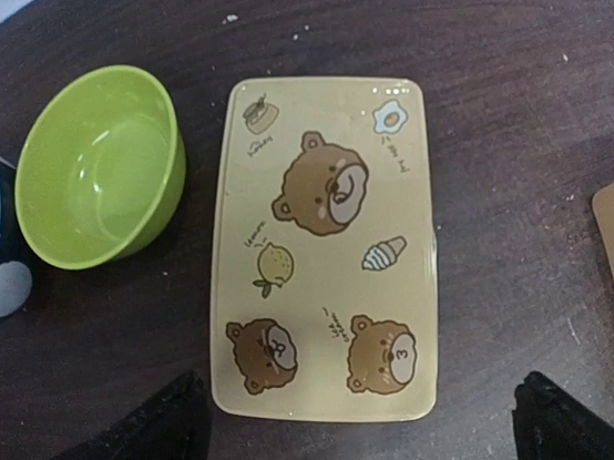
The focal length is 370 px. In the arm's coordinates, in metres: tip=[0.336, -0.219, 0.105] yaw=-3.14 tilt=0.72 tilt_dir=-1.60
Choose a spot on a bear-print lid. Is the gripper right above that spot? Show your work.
Bear-print lid: pixel (327, 249)
Going straight down, the gripper lands at: (358, 362)
Offset right in the image ≈ -0.016 m
Offset up in the image ≈ 0.057 m
Image right, in the arm's axes = (cos(yaw), sin(yaw)) = (cos(-3.14), sin(-3.14)) = (-1.000, -0.002)
Image up, in the arm's axes = (-sin(yaw), cos(yaw)) = (0.002, -1.000)
Move = offset right · image right + offset up · image up = -0.016 · (-1.000, -0.002) + 0.057 · (0.002, -1.000) = (0.016, -0.057) m
Goal = tip + move = (0.336, -0.219) + (0.016, -0.057) = (0.352, -0.276) m
Length of the move = √(0.016² + (-0.057)²) = 0.059 m
Lined up (within 0.02 m)? 0.059 ≥ 0.02, so no
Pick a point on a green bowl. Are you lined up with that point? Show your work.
Green bowl: pixel (100, 166)
Going straight down, the gripper lands at: (358, 362)
Offset right in the image ≈ -0.165 m
Offset up in the image ≈ 0.103 m
Image right, in the arm's axes = (cos(yaw), sin(yaw)) = (cos(-3.14), sin(-3.14)) = (-1.000, -0.002)
Image up, in the arm's axes = (-sin(yaw), cos(yaw)) = (0.002, -1.000)
Move = offset right · image right + offset up · image up = -0.165 · (-1.000, -0.002) + 0.103 · (0.002, -1.000) = (0.165, -0.103) m
Goal = tip + move = (0.336, -0.219) + (0.165, -0.103) = (0.501, -0.322) m
Length of the move = √(0.165² + (-0.103)²) = 0.195 m
Lined up (within 0.02 m)? 0.195 ≥ 0.02, so no
